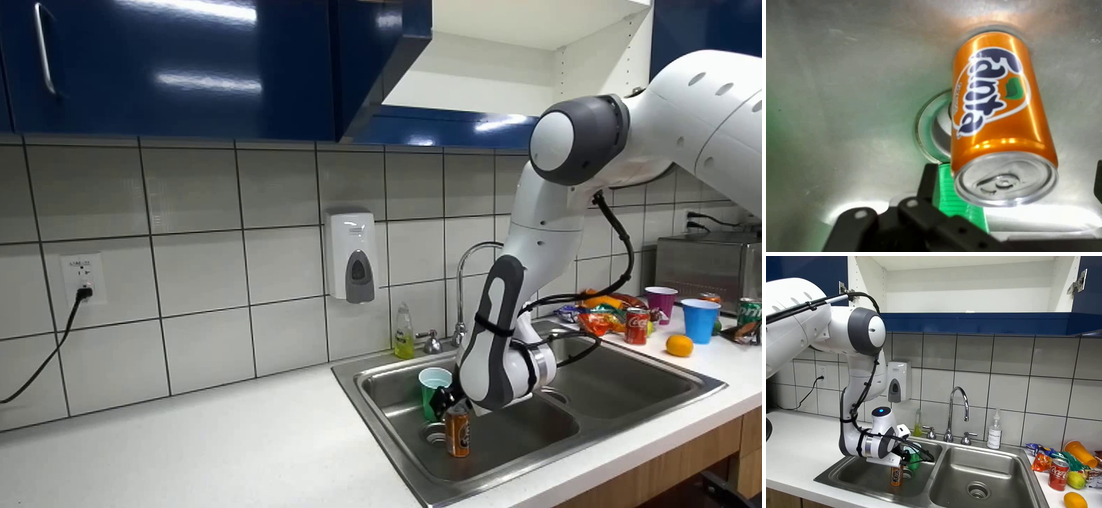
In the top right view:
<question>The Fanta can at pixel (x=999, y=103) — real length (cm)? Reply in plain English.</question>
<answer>It's 11.4cm long.</answer>
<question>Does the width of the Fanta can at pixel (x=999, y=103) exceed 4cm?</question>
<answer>Yes</answer>
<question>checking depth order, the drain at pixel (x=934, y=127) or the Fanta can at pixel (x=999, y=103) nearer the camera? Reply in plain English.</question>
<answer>The Fanta can, by the look of it.</answer>
